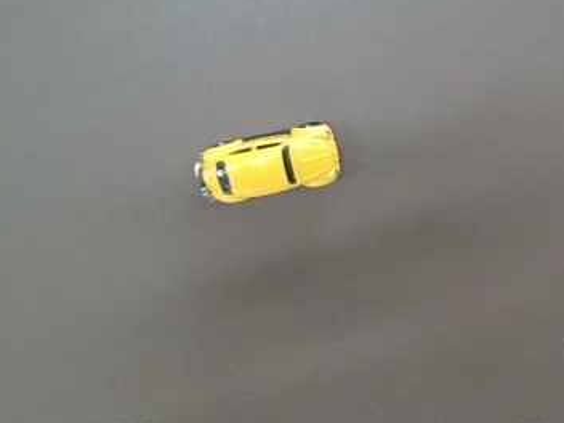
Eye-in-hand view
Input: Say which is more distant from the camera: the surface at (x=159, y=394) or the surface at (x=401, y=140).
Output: The farther one is the surface at (x=159, y=394).
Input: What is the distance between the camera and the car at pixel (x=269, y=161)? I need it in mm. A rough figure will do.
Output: That's 469 millimetres.
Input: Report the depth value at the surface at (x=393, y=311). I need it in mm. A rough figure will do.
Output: I'd estimate 529 millimetres.
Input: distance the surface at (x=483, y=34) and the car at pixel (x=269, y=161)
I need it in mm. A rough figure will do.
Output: That's roughly 190 millimetres.
